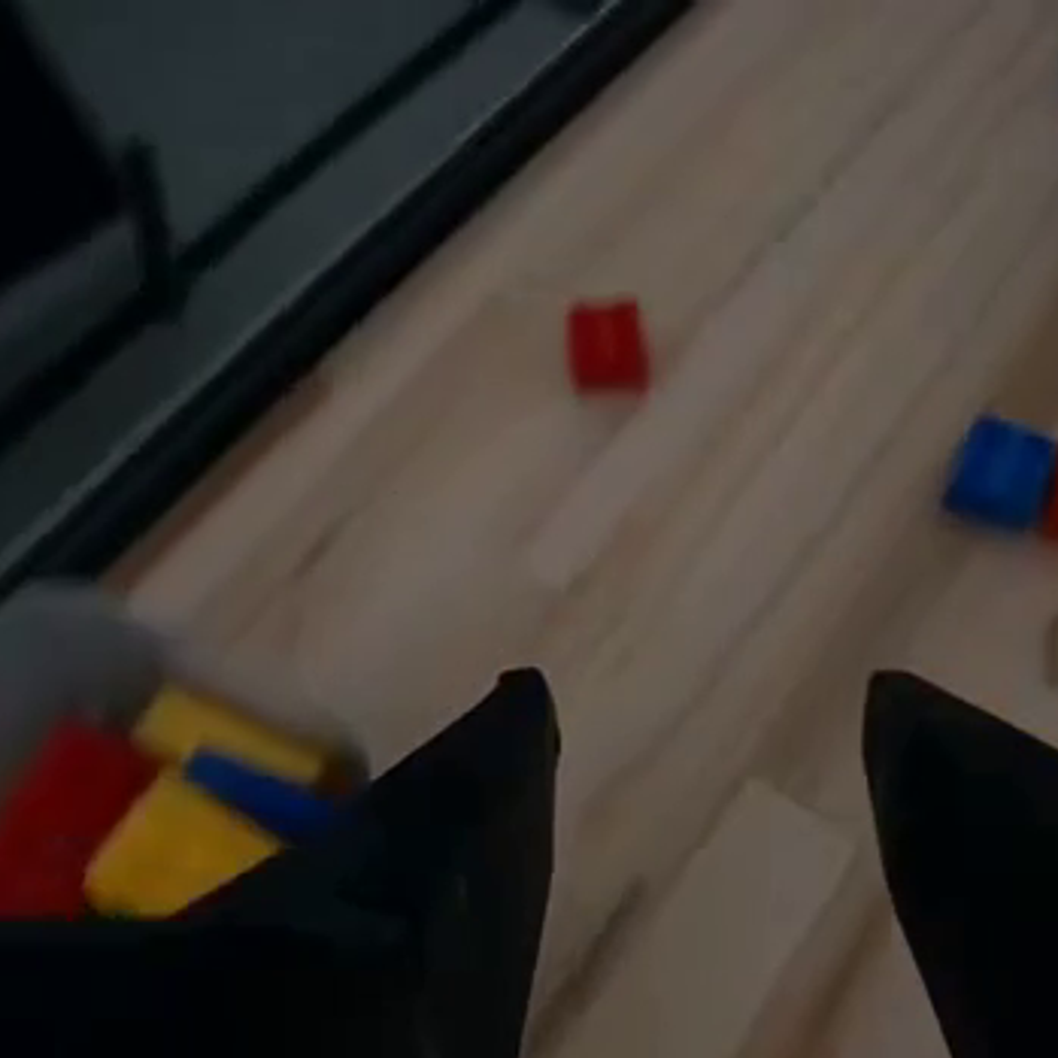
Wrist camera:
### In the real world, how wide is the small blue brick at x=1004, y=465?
around 3.2 centimetres

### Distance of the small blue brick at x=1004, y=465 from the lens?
around 36.0 centimetres

